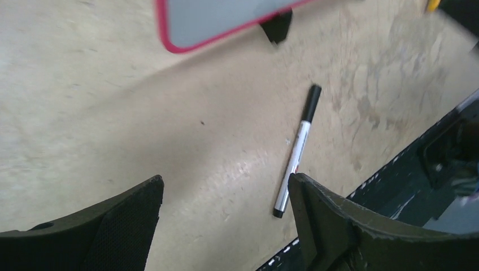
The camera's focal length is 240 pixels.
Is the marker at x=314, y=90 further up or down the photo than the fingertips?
up
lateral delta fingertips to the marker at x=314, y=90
83 millimetres to the right
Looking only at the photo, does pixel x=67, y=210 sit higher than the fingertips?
no
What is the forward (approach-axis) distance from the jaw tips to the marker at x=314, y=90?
125 millimetres
